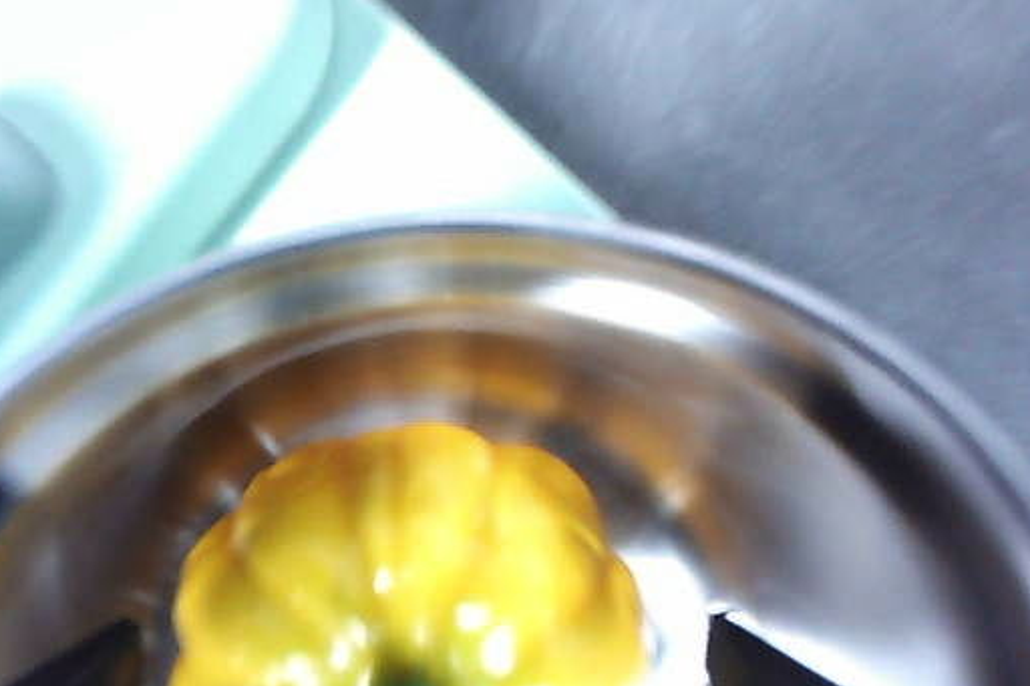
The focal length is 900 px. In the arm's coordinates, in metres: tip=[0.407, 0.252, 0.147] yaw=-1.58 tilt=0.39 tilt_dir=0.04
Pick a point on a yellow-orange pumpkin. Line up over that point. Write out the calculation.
Yellow-orange pumpkin: pixel (405, 654)
Where the gripper would land: (427, 637)
Gap right in the image ≈ -0.003 m
Gap up in the image ≈ -0.003 m
Image right, in the arm's axes = (cos(yaw), sin(yaw)) = (cos(-1.58), sin(-1.58)) = (-0.009, -1.000)
Image up, in the arm's axes = (-sin(yaw), cos(yaw)) = (1.000, -0.009)
Move = gap right * image right + gap up * image up = -0.003 * (-0.009, -1.000) + (-0.003) * (1.000, -0.009) = (-0.003, 0.003) m
Goal = tip + move = (0.407, 0.252) + (-0.003, 0.003) = (0.404, 0.255) m
Distance to move = sqrt((-0.003)^2 + 0.003^2) = 0.004 m
Already lined up (within 0.02 m)? 0.004 < 0.02, so yes
